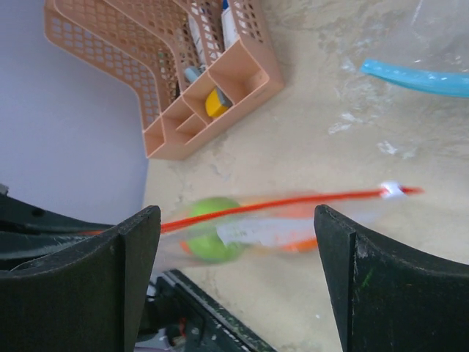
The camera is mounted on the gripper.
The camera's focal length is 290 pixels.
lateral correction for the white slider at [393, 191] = right
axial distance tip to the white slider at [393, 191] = 131 mm
